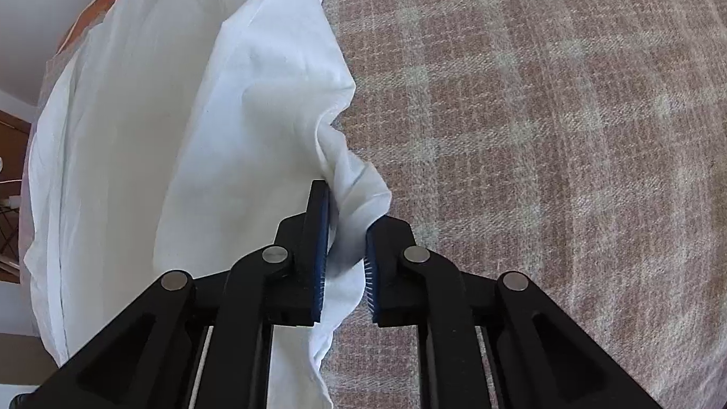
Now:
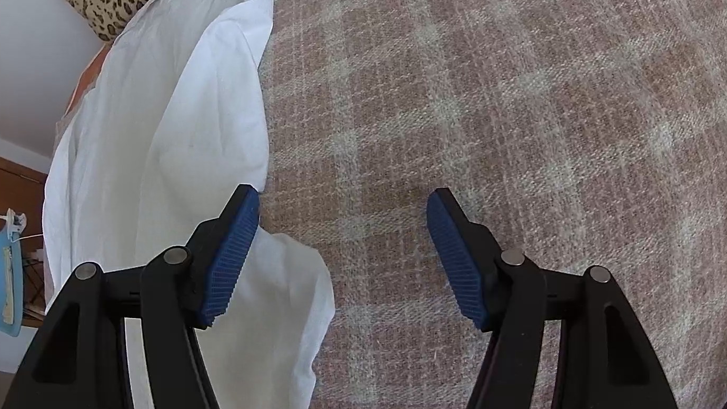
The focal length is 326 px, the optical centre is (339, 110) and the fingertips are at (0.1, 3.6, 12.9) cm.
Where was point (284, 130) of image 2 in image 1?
[352, 62]
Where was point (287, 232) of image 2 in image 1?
[356, 154]
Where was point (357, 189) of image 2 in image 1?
[428, 116]
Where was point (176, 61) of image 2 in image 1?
out of view
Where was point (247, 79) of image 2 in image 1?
[314, 14]
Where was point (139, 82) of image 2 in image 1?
[170, 14]
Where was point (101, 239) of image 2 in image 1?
[105, 176]
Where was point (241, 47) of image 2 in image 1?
out of view
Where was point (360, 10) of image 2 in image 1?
out of view
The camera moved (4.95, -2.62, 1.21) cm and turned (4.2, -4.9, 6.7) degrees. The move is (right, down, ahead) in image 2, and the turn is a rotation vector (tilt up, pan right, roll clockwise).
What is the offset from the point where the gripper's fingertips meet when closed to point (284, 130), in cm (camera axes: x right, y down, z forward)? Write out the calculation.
Match in image 1: (352, 62)
Lens distortion: small
Without the rotation = (352, 62) rotated by (-4.2, 4.9, -6.7) degrees = (376, 83)
Shift in x = 376 − 284 = 92 px
Pixels from centre = 376 − 339 = 37 px
Depth = (focal length × move right − pixels from centre × move ahead) ÷ shift = (326 × 4.95 − 37 × 1.21) ÷ 92 = (1613.7 − 44.77) ÷ 92 = 1568.93 ÷ 92 = 17.1 cm
Right of the camera = (x − centre x) × depth ÷ focal length = (284 − 339) × 17.1 ÷ 326 = -2.9 cm
Down from the camera = (y − centre y) × depth ÷ focal length = (130 − 110) × 17.1 ÷ 326 = 1.0 cm
Offset = (right, down, depth) − fingertips = (-2.9, 1.0, 17.1) − (0.1, 3.6, 12.9) = (-3.0, -2.6, 4.2) cm
Is that point where the fingertips would close? no
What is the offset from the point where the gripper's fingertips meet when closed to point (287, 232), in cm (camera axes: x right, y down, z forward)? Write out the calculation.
Match in image 1: (356, 154)
Lens distortion: small
Without the rotation = (356, 154) rotated by (-4.2, 4.9, -6.7) degrees = (391, 175)
Shift in x = 391 − 287 = 104 px
Pixels from centre = 391 − 339 = 52 px
Depth = (focal length × move right − pixels from centre × move ahead) ÷ shift = (326 × 4.95 − 52 × 1.21) ÷ 104 = (1613.7 − 62.92) ÷ 104 = 1550.78 ÷ 104 = 14.9 cm
Right of the camera ≈ -2.5 cm
Down from the camera ≈ 5.9 cm
Offset = (right, down, depth) − fingertips = (-2.5, 5.9, 14.9) − (0.1, 3.6, 12.9) = (-2.6, 2.3, 2.0) cm
Is that point where the fingertips would close? no
